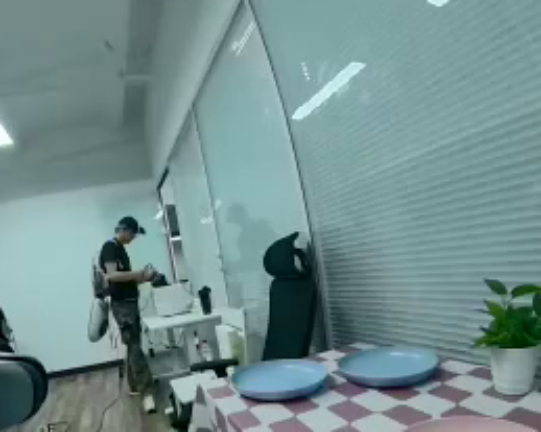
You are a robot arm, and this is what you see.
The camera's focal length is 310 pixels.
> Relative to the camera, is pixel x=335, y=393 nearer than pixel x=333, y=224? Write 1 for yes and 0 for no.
1
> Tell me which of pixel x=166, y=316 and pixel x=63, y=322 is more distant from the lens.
Pixel x=63, y=322
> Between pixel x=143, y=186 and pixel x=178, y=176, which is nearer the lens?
Pixel x=178, y=176
